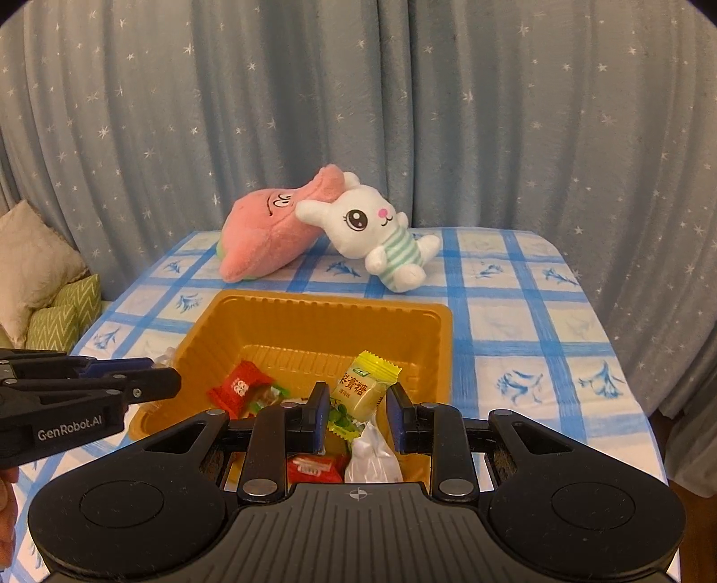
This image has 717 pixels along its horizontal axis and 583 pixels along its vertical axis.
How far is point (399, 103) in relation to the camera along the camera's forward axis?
1.695ft

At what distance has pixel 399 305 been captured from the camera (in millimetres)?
334

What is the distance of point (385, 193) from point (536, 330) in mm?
386

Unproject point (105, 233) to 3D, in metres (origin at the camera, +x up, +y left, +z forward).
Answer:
(0.252, 0.832, 0.853)

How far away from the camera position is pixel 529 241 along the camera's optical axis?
22.09 inches

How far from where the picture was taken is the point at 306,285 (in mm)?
503

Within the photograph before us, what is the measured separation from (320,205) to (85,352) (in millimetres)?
441

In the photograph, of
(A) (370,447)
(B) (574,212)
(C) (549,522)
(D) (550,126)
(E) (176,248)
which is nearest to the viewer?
(C) (549,522)

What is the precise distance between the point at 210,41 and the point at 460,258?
67.1cm

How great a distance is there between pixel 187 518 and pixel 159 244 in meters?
0.976

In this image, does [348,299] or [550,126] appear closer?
[348,299]

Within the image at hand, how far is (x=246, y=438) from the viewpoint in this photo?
85 mm

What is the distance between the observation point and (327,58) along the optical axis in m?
0.451

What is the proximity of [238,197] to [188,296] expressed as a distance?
313 mm

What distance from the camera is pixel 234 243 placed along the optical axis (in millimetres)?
450

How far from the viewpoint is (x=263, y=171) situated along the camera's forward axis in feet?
2.227

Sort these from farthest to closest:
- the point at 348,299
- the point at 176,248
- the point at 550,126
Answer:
the point at 176,248 → the point at 550,126 → the point at 348,299

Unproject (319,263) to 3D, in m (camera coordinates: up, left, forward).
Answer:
(0.079, 0.064, 0.551)

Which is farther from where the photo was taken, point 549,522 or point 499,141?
point 499,141

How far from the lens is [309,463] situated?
0.235 metres

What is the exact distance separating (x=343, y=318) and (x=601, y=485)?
1.023 ft

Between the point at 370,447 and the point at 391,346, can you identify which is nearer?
the point at 370,447

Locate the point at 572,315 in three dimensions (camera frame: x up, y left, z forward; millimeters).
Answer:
(-8, -294, 393)
